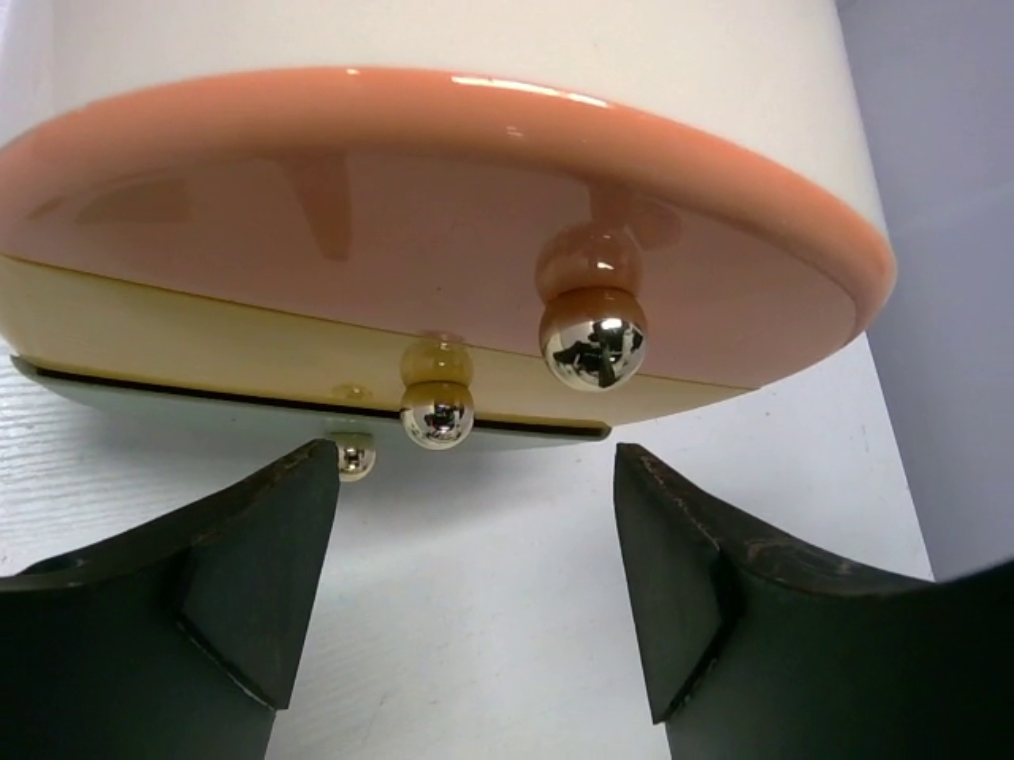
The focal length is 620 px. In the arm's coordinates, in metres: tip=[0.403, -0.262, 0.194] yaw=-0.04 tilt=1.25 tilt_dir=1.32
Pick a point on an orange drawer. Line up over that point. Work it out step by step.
Orange drawer: at (395, 206)
Where the gripper would land: (278, 515)
Offset right in the image ≈ -0.044 m, ignoring height (the point only appears right of the landing spot because of the viewpoint)
Offset up in the image ≈ 0.026 m
Image right, in the arm's axes = (cos(yaw), sin(yaw)) = (cos(-0.04), sin(-0.04)) = (0.999, -0.040)
Image up, in the arm's axes = (-sin(yaw), cos(yaw)) = (0.040, 0.999)
Move = offset right × image right + offset up × image up = -0.044 × (0.999, -0.040) + 0.026 × (0.040, 0.999) = (-0.043, 0.028) m
Target = tip + move = (0.403, -0.262) + (-0.043, 0.028) = (0.360, -0.234) m
Length of the move = √((-0.043)² + 0.028²) = 0.051 m
Lined up before the move (within 0.02 m)? 0.051 ≥ 0.02, so no
